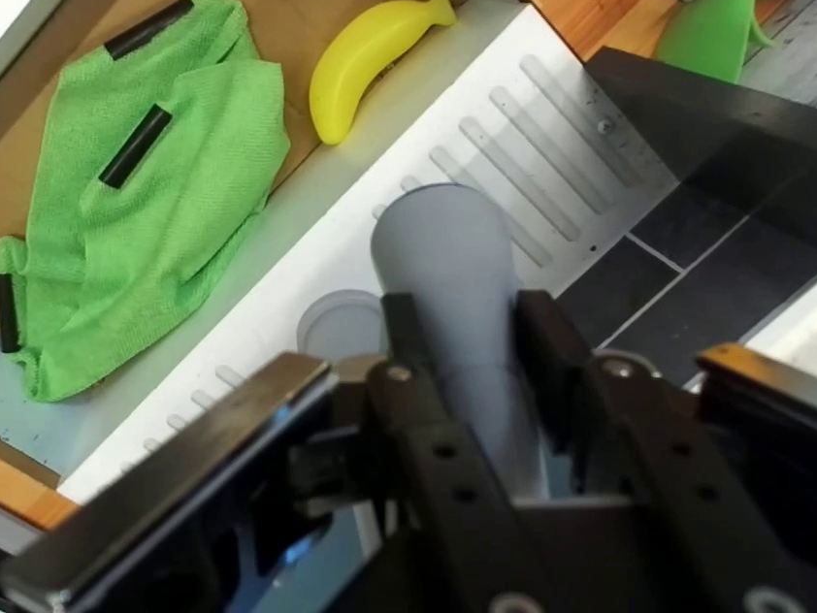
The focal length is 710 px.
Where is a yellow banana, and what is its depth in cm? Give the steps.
Position in the image: (378, 37)
Endpoints: (312, 115), (421, 2)
Size in the image = √((421 − 312)² + (115 − 2)²) = 157 px
Real size ≈ 8.1 cm
Distance = focal length × real size ÷ size in the image = 710 × 8.1 ÷ 157 = 36.6 cm
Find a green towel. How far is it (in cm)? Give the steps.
Position in the image: (115, 267)
Endpoints: (39, 163), (241, 240)
Size in the image = √((241 − 39)² + (240 − 163)²) = 216 px
Real size ≈ 11.4 cm
Distance = focal length × real size ÷ size in the image = 710 × 11.4 ÷ 216 = 37.5 cm
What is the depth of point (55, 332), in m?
0.403
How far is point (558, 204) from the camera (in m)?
0.338
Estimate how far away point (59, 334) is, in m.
0.399
